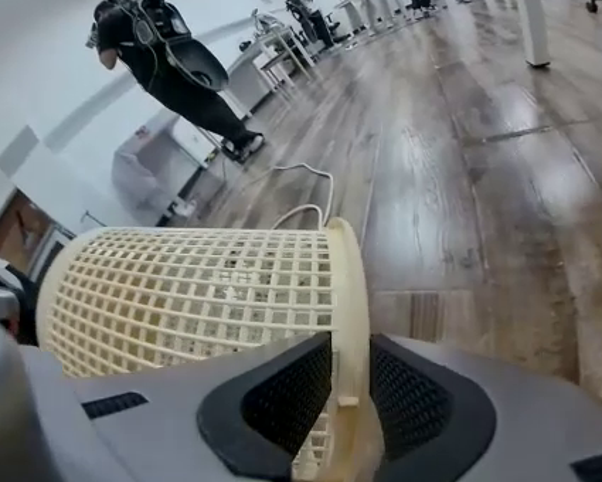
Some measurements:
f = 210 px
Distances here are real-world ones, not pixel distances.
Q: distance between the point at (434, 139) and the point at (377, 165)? Roughly 0.14 metres
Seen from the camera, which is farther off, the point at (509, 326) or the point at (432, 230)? The point at (432, 230)
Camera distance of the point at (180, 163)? Roughly 2.33 metres
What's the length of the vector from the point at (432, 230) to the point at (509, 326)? Roughly 0.17 metres
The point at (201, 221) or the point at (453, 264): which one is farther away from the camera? The point at (201, 221)
